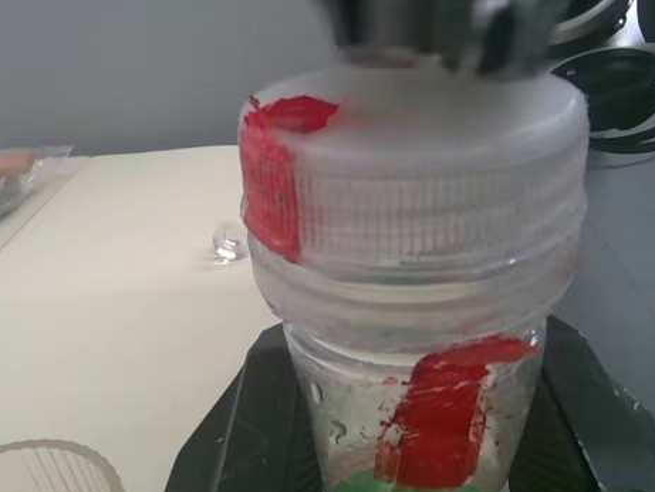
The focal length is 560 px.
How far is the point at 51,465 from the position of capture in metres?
0.16

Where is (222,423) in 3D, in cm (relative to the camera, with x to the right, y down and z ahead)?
(-1.2, 1.9, 6.1)

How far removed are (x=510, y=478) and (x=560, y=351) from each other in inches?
0.72

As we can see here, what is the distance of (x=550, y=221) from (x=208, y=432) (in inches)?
1.68

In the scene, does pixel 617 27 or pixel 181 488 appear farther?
pixel 617 27

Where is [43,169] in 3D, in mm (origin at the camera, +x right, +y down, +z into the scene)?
(-278, -74, 556)

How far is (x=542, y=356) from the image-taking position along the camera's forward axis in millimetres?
63

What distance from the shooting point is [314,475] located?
65mm

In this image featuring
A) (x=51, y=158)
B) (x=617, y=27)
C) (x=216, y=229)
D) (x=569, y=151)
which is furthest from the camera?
(x=51, y=158)

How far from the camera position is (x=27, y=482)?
15.9 cm

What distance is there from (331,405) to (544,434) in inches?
0.95

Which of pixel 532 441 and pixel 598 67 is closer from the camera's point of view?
pixel 532 441

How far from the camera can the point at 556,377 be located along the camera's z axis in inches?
2.42

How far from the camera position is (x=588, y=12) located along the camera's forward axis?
0.840ft

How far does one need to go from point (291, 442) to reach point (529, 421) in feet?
0.09

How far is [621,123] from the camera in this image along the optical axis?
0.918ft

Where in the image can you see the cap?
(415, 167)

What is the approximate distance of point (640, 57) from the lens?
0.26 m
